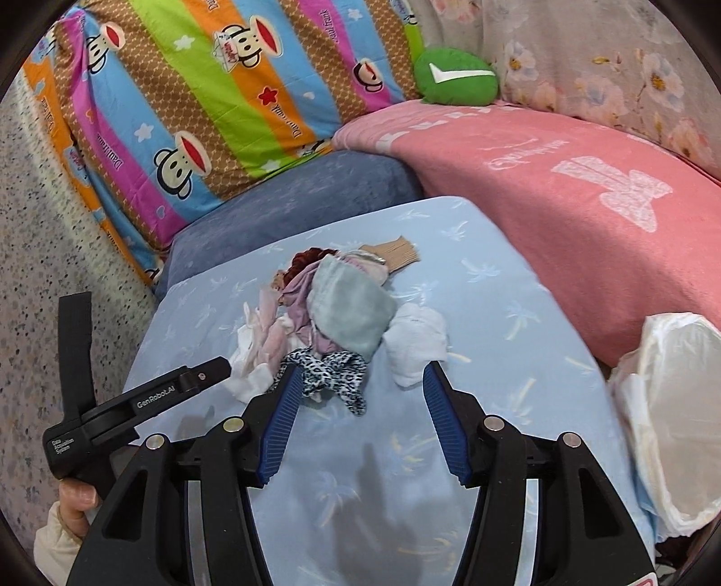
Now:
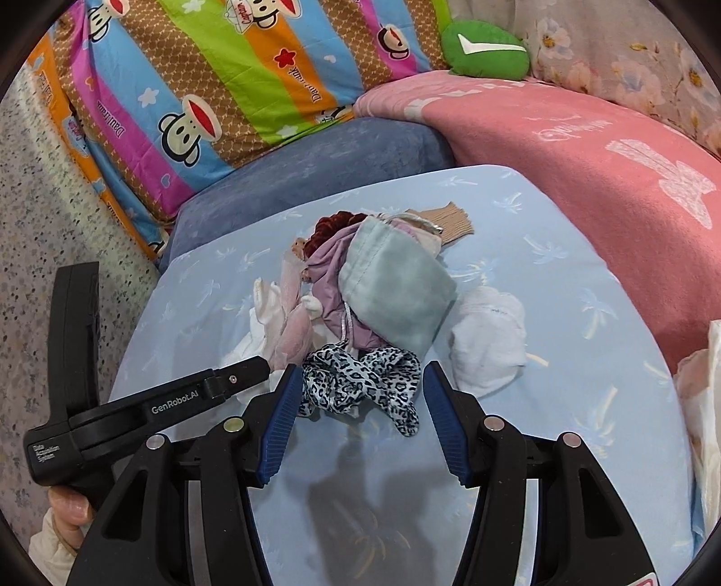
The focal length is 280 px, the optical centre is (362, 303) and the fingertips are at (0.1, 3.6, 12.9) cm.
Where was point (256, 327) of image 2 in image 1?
[243, 342]
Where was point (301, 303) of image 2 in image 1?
[277, 321]
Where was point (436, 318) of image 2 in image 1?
[380, 329]
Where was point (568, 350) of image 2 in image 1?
[490, 349]
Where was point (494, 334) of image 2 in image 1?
[413, 337]
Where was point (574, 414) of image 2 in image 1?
[493, 399]
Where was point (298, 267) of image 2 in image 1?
[274, 295]
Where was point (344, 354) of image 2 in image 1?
[308, 355]
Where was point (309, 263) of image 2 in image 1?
[284, 292]
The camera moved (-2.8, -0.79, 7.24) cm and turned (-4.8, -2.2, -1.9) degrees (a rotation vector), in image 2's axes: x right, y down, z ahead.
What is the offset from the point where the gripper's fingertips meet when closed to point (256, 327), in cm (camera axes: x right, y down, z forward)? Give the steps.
Match in image 1: (243, 342)
Lens distortion: too large to triangulate
Estimated depth ≈ 19.3 cm
Right of the camera ≈ -7.8 cm
Down from the camera ≈ 1.8 cm
From the fingertips = (right, down, depth) - fingertips = (-7.8, 1.8, 19.3) - (0.1, 3.6, 12.9) = (-7.9, -1.8, 6.4) cm
Would closing now pinch that exact spot? no
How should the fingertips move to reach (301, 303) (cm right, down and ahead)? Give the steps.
Match in image 1: (277, 321)
Lens distortion: too large to triangulate
Estimated depth ≈ 20.0 cm
Right of the camera = (x - centre x) × depth / focal length = (301 - 362) × 20.0 / 280 = -4.4 cm
Down from the camera = (y - centre y) × depth / focal length = (303 - 303) × 20.0 / 280 = 0.0 cm
From the fingertips = (right, down, depth) - fingertips = (-4.4, 0.0, 20.0) - (0.1, 3.6, 12.9) = (-4.5, -3.6, 7.1) cm
Would closing now pinch that exact spot? no
